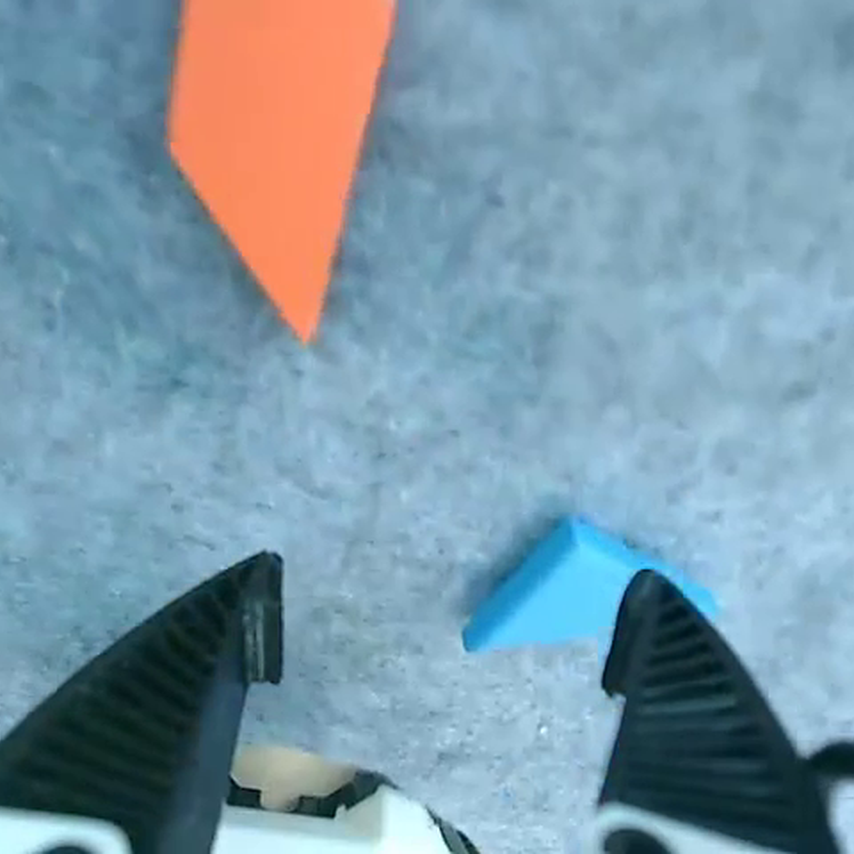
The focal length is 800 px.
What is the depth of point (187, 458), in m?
0.145
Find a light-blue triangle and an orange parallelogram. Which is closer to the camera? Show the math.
Light-blue triangle: pixel (564, 591), depth ≈ 14.9 cm
Orange parallelogram: pixel (274, 75), depth ≈ 10.1 cm
Comparison: 10.1 < 14.9
Answer: orange parallelogram
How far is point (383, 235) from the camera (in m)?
0.121
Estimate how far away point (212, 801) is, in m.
0.096
